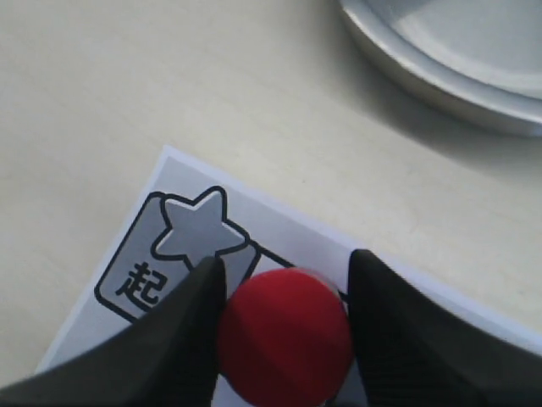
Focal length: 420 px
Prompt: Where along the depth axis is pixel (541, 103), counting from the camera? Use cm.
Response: I'd estimate 11.5 cm.

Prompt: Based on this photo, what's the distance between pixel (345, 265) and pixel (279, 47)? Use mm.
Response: 94 mm

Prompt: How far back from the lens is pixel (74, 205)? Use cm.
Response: 17.5 cm.

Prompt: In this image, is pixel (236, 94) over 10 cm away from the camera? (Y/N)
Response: Y

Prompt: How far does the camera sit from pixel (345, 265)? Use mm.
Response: That's 156 mm.

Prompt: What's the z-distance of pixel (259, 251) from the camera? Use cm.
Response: 16.1 cm, roughly.

